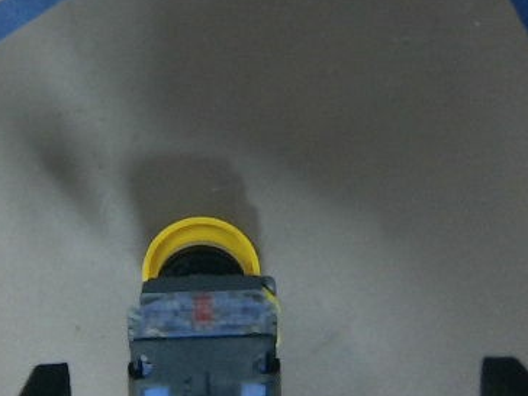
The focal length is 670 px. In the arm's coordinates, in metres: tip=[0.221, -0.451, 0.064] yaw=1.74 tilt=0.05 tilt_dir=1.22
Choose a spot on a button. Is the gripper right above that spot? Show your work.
Button: at (200, 343)
Spot straight below the gripper: (271, 374)
Offset right in the image ≈ -0.017 m
Offset up in the image ≈ 0.009 m
Image right, in the arm's axes = (cos(yaw), sin(yaw)) = (cos(1.74), sin(1.74)) = (-0.168, 0.986)
Image up, in the arm's axes = (-sin(yaw), cos(yaw)) = (-0.986, -0.168)
Move = offset right * image right + offset up * image up = -0.017 * (-0.168, 0.986) + 0.009 * (-0.986, -0.168) = (-0.006, -0.018) m
Target = tip + move = (0.221, -0.451) + (-0.006, -0.018) = (0.215, -0.469) m
Length of the move = sqrt((-0.006)^2 + (-0.018)^2) = 0.019 m
Lined up (within 0.02 m)? 0.019 < 0.02, so yes
